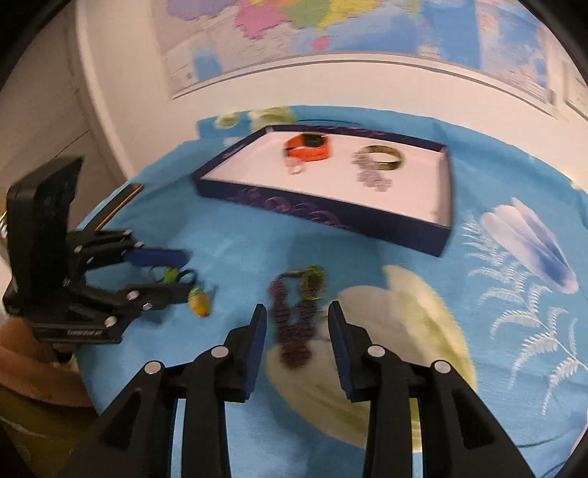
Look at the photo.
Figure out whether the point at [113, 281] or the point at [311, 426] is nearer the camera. The point at [311, 426]
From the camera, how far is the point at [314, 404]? About 10.6 centimetres
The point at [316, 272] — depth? About 16.7 centimetres
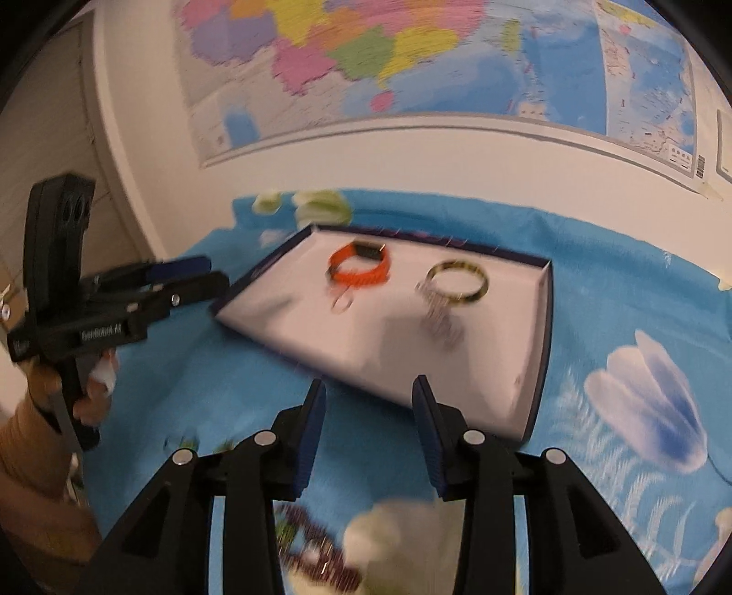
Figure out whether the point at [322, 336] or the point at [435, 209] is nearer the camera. The point at [322, 336]
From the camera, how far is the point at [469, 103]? About 23.6 centimetres
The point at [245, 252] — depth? About 40.0 centimetres
